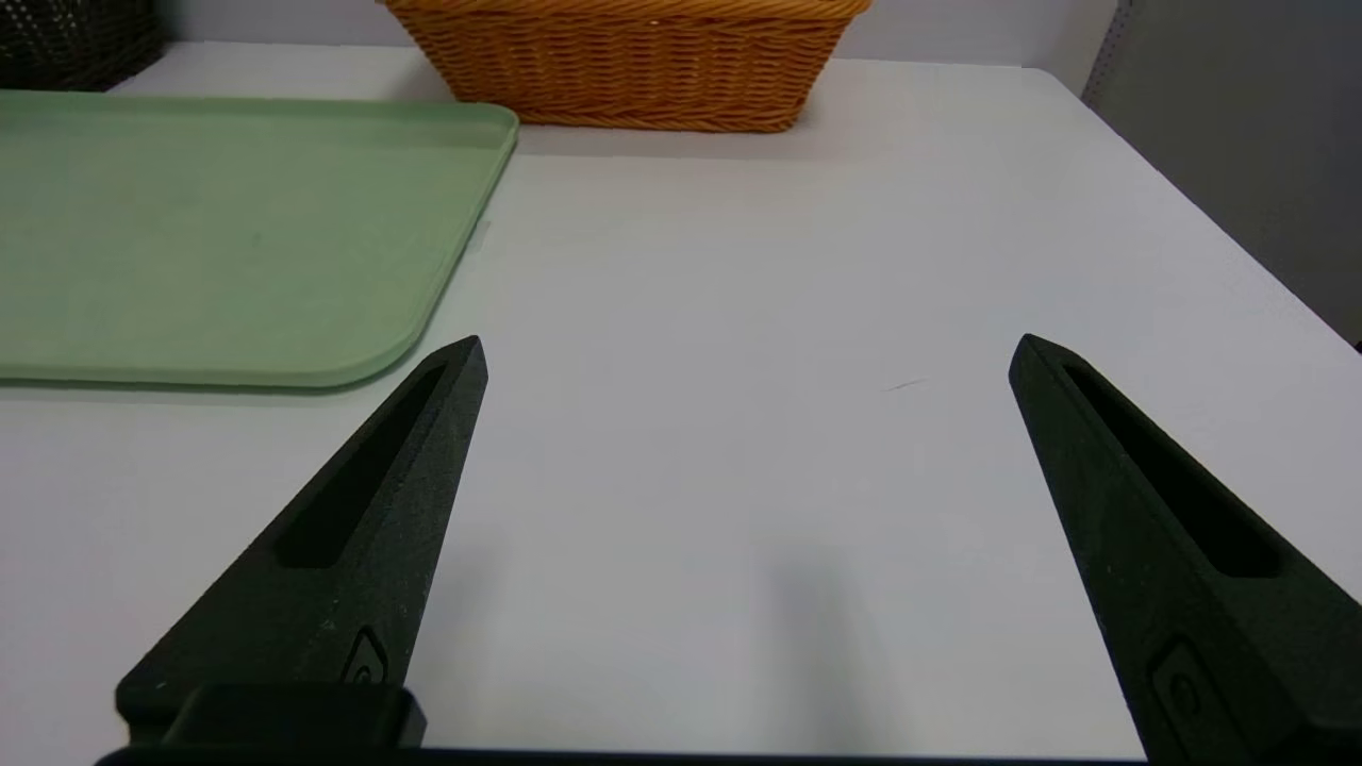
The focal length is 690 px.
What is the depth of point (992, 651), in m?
0.19
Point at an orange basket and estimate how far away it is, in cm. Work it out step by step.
Location: (668, 65)
Edge pixels: (434, 65), (824, 65)
Apparent span = 824 - 434 = 390 px
Actual span ≈ 24.1 cm
Depth = focal length × actual span / apparent span = 690 × 24.1 / 390 = 42.6 cm
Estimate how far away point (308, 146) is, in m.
0.42
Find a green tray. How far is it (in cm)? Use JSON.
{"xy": [234, 230], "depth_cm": 34.3}
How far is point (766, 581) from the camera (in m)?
0.21
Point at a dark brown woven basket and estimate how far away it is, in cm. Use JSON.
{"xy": [78, 44], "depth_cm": 45.8}
